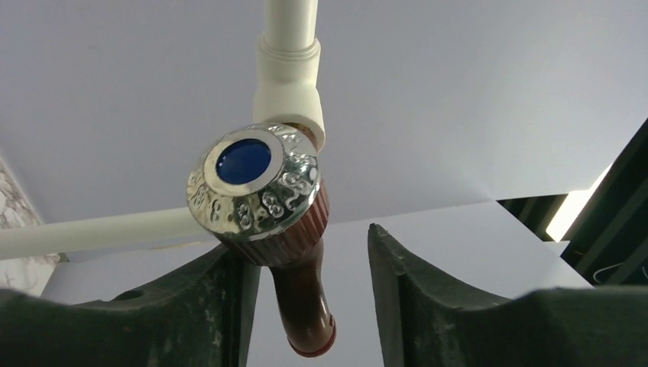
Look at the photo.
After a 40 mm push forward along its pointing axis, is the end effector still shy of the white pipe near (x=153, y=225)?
Yes.
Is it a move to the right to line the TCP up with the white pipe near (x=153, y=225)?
No.
